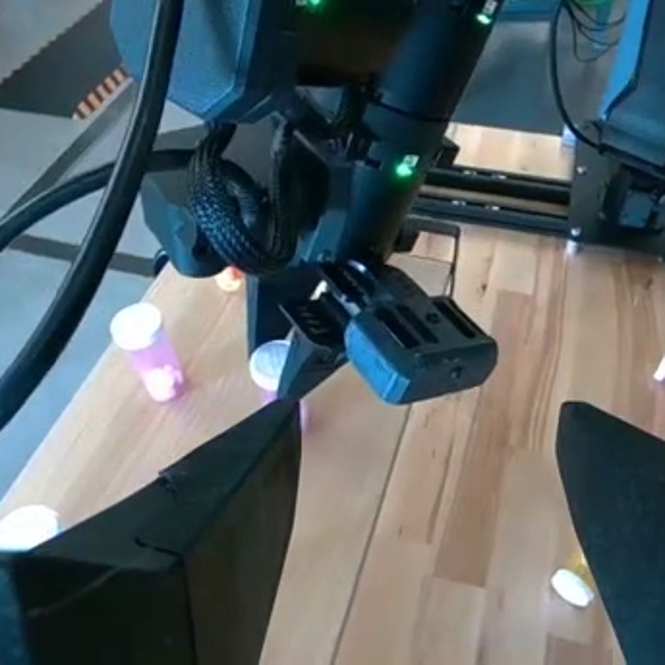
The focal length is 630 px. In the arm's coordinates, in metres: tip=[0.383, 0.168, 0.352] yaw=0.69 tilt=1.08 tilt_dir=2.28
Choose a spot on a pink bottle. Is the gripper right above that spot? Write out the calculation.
Pink bottle: pixel (138, 333)
Where the gripper would land: below the image
Error right in the image ≈ -0.147 m
Error up in the image ≈ 0.159 m
Image right, in the arm's axes = (cos(yaw), sin(yaw)) = (cos(0.69), sin(0.69)) = (0.771, 0.637)
Image up, in the arm's axes = (-sin(yaw), cos(yaw)) = (-0.637, 0.771)
Move = error right * image right + error up * image up = -0.147 * (0.771, 0.637) + 0.159 * (-0.637, 0.771) = (-0.215, 0.029) m
Target = tip + move = (0.383, 0.168) + (-0.215, 0.029) = (0.168, 0.197) m
Distance to move = sqrt((-0.215)^2 + 0.029^2) = 0.217 m
Lined up (within 0.02 m)? 0.217 >= 0.02, so no
